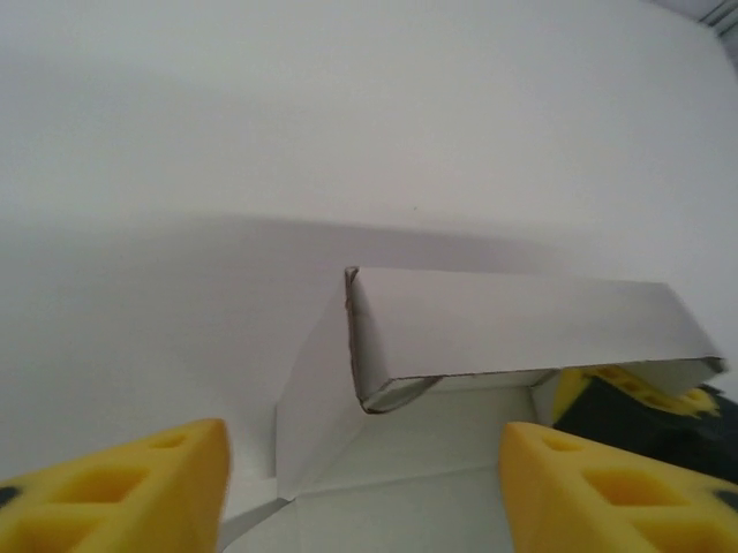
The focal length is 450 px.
**What's the distance from my viewpoint to the spot at pixel x=316, y=27?**
Approx. 30.0 cm.

**Measure how far the spot at pixel x=524, y=364 and the spot at pixel x=632, y=224 are from each other.**
Approx. 31.7 cm.

**distance camera the spot at pixel x=524, y=364**
Approx. 12.1 cm.

